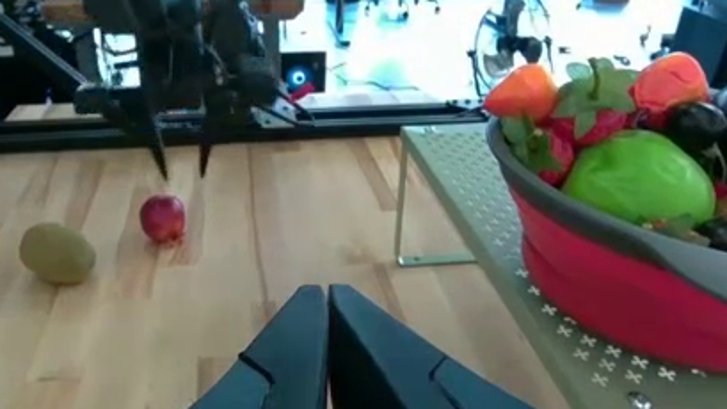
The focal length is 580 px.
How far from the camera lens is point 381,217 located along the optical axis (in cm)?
64.3

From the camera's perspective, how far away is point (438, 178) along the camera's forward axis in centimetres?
43.6

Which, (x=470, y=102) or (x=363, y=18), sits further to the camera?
(x=363, y=18)

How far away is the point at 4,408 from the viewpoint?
1.236 feet

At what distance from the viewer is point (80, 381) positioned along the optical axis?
405 millimetres

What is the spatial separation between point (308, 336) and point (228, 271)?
475 mm

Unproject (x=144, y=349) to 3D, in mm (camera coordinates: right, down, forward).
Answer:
(-174, 116, 440)

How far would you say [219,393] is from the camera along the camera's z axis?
0.210 feet

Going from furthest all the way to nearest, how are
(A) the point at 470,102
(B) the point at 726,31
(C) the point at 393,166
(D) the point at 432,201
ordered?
(B) the point at 726,31 > (A) the point at 470,102 > (C) the point at 393,166 > (D) the point at 432,201

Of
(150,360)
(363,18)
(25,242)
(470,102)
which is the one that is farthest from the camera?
(363,18)

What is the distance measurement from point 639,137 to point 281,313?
0.823ft

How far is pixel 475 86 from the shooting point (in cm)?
318.9

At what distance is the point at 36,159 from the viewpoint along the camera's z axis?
0.718 meters

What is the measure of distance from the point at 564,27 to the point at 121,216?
12.453 feet

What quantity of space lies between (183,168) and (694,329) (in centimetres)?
60.3

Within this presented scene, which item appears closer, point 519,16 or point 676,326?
point 676,326

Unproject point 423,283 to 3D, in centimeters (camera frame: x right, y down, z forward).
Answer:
(5.4, 7.3, 54.5)

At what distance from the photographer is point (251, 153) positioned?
0.769m

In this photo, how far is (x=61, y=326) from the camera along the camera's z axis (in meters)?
0.453

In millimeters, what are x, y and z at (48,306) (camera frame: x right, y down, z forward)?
(-275, 89, 471)

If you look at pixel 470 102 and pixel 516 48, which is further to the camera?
pixel 516 48

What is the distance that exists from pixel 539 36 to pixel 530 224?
3513 millimetres

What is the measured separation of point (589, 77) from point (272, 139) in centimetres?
56.9
